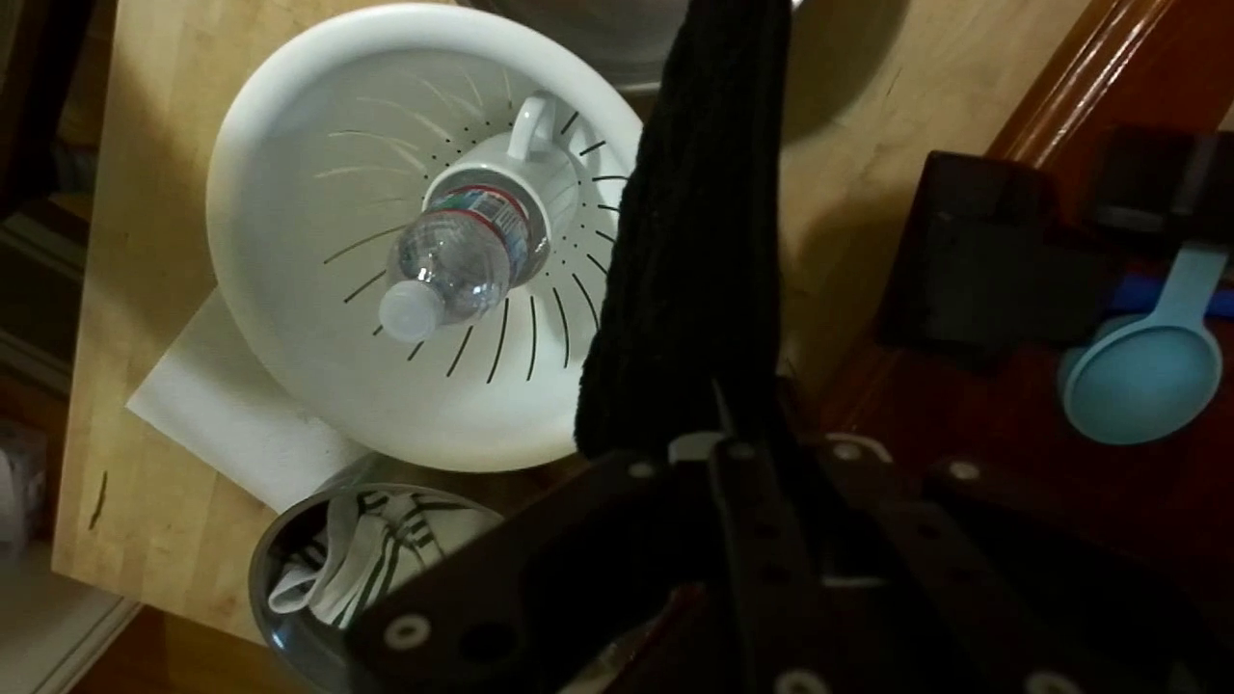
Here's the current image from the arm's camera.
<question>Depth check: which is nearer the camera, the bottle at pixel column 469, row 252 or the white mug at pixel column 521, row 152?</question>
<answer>the bottle</answer>
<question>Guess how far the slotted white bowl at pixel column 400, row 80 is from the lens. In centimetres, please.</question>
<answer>41.4 cm</answer>
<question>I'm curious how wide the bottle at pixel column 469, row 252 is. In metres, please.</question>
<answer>0.060 m</answer>
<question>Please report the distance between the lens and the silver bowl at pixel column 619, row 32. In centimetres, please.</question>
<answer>45.0 cm</answer>
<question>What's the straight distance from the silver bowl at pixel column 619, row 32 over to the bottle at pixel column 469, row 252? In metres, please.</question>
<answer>0.193 m</answer>
